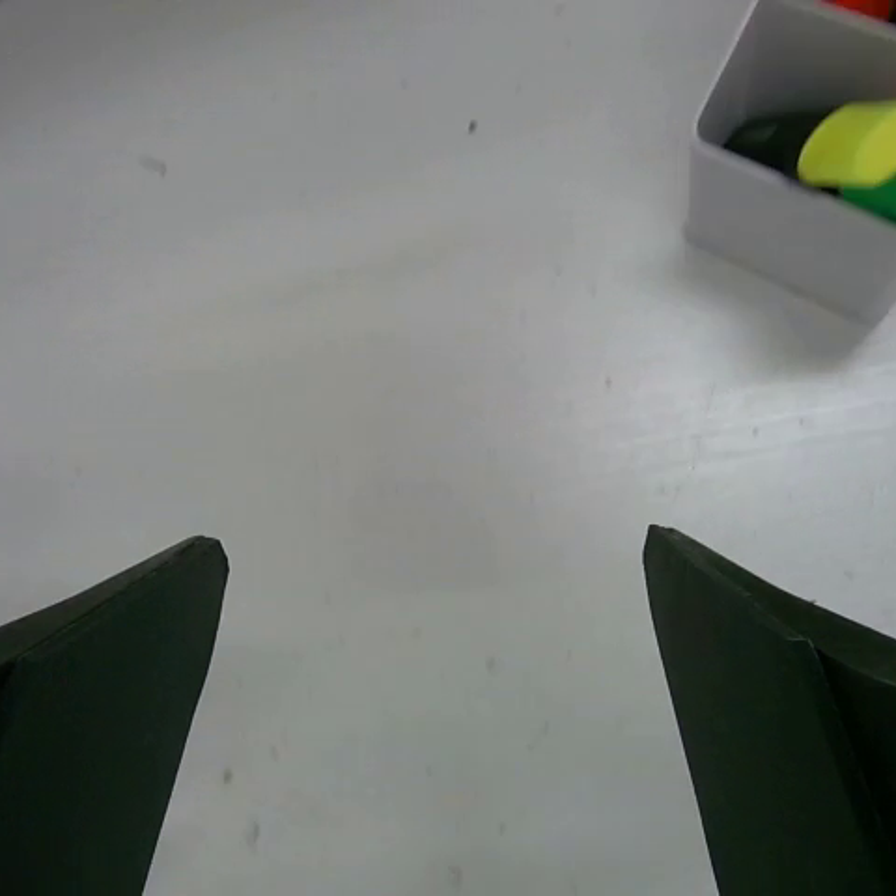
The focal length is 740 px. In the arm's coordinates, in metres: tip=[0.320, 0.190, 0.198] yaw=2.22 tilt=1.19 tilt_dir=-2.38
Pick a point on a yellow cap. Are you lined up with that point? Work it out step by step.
Yellow cap: at (863, 144)
Spot straight below the gripper: (558, 614)
Offset right in the picture ≈ 0.113 m
Offset up in the picture ≈ 0.124 m
Picture right, in the arm's axes = (cos(yaw), sin(yaw)) = (cos(2.22), sin(2.22)) = (-0.605, 0.797)
Picture up, in the arm's axes = (-sin(yaw), cos(yaw)) = (-0.797, -0.605)
Move = offset right × picture right + offset up × picture up = 0.113 × (-0.605, 0.797) + 0.124 × (-0.797, -0.605) = (-0.167, 0.015) m
New position = tip + move = (0.320, 0.190) + (-0.167, 0.015) = (0.153, 0.205) m
Distance to move = √((-0.167)² + 0.015²) = 0.168 m
Lined up (within 0.02 m)? 0.168 ≥ 0.02, so no
